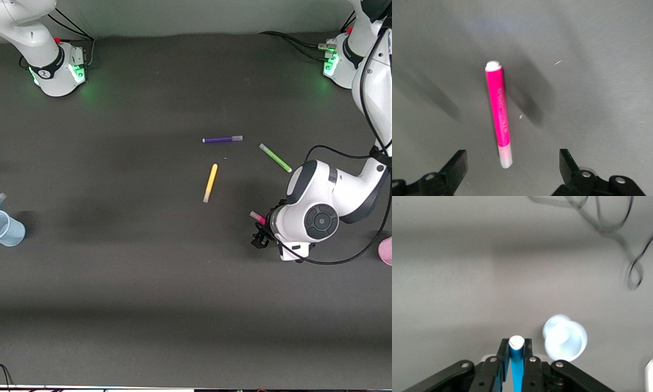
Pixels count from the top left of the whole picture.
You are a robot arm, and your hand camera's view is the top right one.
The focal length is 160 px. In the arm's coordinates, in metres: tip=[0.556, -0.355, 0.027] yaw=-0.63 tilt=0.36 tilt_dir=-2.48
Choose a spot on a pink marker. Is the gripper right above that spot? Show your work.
Pink marker: pixel (499, 116)
Going straight down, the gripper lands at: (517, 140)
Gap right in the picture ~ -0.016 m
Gap up in the picture ~ 0.041 m
Picture right, in the arm's axes = (cos(yaw), sin(yaw)) = (cos(-0.63), sin(-0.63)) = (0.808, -0.589)
Picture up, in the arm's axes = (-sin(yaw), cos(yaw)) = (0.589, 0.808)
Move = gap right * picture right + gap up * picture up = -0.016 * (0.808, -0.589) + 0.041 * (0.589, 0.808) = (0.011, 0.043) m
Goal = tip + move = (0.556, -0.355) + (0.011, 0.043) = (0.567, -0.312) m
Length of the move = sqrt(0.011**2 + 0.043**2) = 0.044 m
Lined up (within 0.02 m)? 0.044 >= 0.02, so no
